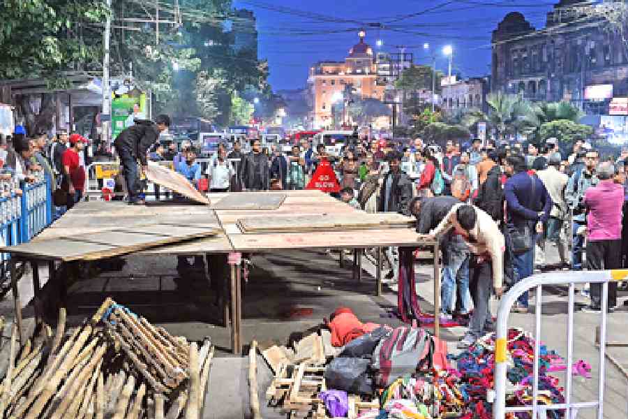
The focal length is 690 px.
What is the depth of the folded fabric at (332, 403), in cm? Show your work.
Opposite edges: (320, 398), (348, 398)
Physical size ≈ 24.9 cm
Size in the image = 348 - 320 = 28 px
Depth = focal length × physical size / size in the image = 690 × 24.9 / 28 = 613.6 cm
